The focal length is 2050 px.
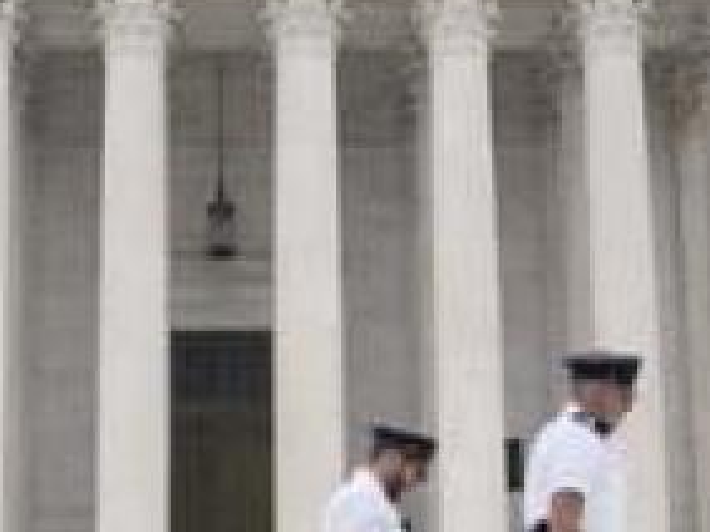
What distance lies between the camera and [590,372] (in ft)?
30.3

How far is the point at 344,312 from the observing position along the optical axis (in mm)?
43587

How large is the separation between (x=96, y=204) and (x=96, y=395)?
417 centimetres

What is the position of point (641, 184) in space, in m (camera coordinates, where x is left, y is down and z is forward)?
(-5.26, -1.49, 38.43)

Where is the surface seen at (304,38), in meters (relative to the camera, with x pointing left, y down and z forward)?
(0.94, -4.21, 38.39)

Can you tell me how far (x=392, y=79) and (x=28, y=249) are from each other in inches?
342

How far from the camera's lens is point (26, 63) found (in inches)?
1611

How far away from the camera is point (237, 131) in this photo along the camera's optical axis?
147ft

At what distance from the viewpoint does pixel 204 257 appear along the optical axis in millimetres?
43267

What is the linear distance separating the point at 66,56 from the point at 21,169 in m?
3.32

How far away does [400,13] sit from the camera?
41213mm

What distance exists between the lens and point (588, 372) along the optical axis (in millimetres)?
9239

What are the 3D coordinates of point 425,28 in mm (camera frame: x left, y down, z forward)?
(-1304, -4434, 38954)

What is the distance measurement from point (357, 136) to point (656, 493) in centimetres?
1183

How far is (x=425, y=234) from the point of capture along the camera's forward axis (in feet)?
133

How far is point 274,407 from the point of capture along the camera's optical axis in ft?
130

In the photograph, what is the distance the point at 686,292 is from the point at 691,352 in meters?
1.26

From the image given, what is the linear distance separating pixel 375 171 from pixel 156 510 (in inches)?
451
